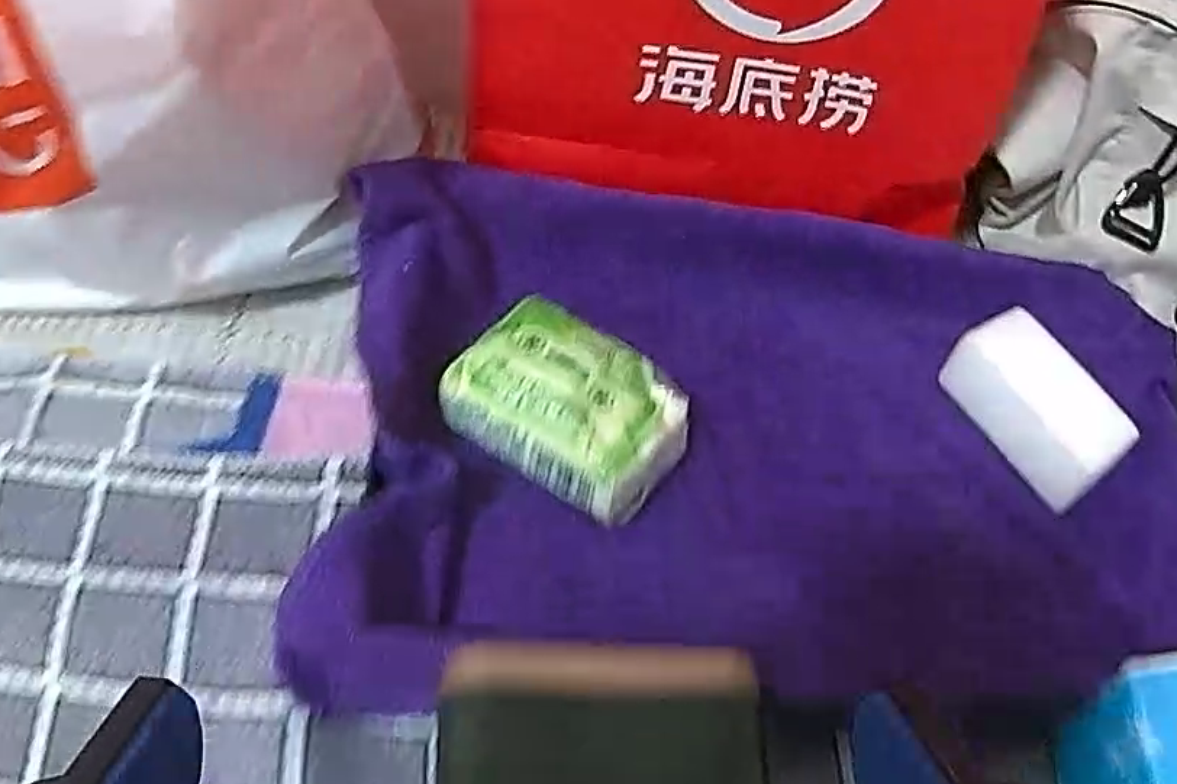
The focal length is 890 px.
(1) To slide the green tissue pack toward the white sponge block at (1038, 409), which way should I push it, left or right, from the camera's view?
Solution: right
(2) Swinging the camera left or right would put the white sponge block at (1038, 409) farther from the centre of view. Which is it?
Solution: left
